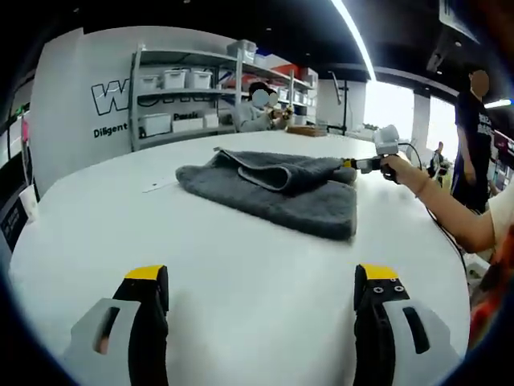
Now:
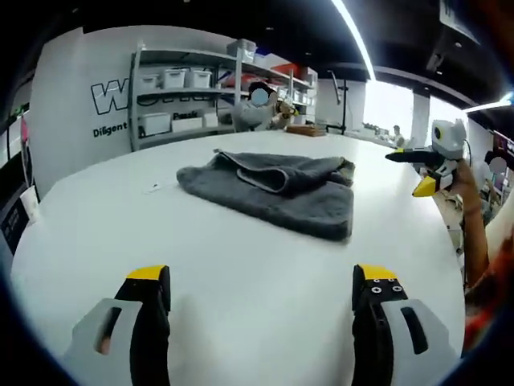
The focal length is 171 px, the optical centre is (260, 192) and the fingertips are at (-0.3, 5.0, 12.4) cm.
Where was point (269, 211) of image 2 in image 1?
[271, 210]
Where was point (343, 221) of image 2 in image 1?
[346, 220]
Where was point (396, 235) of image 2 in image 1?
[400, 234]
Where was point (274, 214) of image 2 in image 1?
[276, 213]
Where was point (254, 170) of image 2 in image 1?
[256, 168]
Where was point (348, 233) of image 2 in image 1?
[352, 232]
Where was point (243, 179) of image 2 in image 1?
[245, 178]
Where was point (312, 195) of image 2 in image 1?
[314, 193]
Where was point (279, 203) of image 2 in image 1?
[281, 202]
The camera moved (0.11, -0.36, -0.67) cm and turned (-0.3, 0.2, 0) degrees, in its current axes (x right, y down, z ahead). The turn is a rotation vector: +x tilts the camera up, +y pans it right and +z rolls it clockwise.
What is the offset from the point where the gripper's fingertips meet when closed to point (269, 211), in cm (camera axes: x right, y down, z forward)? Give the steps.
Match in image 1: (271, 210)
Lens distortion: small
With the camera's turn undone = (271, 210) rotated by (0.3, -0.2, 0) degrees = (270, 209)
Shift in y = 209 - 211 = -2 px, too small to triangulate
Depth ≈ 23.6 cm
Right of the camera = (x - centre x) × depth / focal length = (269 - 260) × 23.6 / 171 = 1.2 cm
Down from the camera = (y - centre y) × depth / focal length = (211 - 192) × 23.6 / 171 = 2.6 cm
Offset = (right, down, depth) - fingertips = (1.2, 2.6, 23.6) - (-0.3, 5.0, 12.4) = (1.5, -2.4, 11.2) cm
Between the fingers? no
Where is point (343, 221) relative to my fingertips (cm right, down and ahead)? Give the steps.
Match in image 1: (346, 220)
Lens distortion: small
With the camera's turn undone = (346, 220) rotated by (0.3, -0.2, 0) degrees = (345, 219)
Shift in x = 345 - 343 = 2 px, too small to triangulate
Depth ≈ 20.5 cm
Right of the camera ≈ 11.0 cm
Down from the camera ≈ 3.7 cm
Offset = (right, down, depth) - fingertips = (11.0, 3.7, 20.5) - (-0.3, 5.0, 12.4) = (11.3, -1.3, 8.1) cm
Between the fingers? no
